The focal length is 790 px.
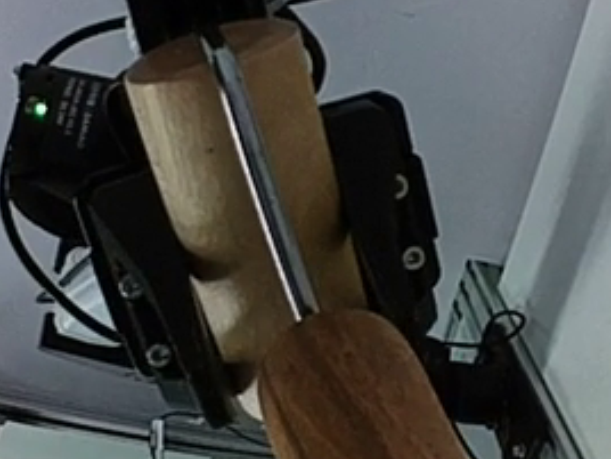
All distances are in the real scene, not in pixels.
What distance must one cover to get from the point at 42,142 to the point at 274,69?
0.145 metres

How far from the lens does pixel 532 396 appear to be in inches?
28.73

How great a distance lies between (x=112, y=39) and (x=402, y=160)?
627mm

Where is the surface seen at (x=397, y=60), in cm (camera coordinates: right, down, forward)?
(9.6, -17.7, 80.9)

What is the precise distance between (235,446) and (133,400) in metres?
0.147

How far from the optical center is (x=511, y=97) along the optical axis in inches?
32.66

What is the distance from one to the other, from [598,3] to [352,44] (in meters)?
0.261

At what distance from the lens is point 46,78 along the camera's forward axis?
290 millimetres

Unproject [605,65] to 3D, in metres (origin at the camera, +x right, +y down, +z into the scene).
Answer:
(0.288, -0.159, 0.708)

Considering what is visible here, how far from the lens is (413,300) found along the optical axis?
0.743 ft

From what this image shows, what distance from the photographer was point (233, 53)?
17.2 cm

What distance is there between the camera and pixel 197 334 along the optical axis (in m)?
0.197

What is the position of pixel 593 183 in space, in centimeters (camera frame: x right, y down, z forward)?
(27.0, -4.2, 70.3)

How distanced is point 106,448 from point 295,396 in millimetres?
949

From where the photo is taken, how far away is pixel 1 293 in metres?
0.913

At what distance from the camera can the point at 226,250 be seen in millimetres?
169

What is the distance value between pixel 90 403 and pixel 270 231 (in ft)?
2.938

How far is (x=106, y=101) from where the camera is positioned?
28.7cm
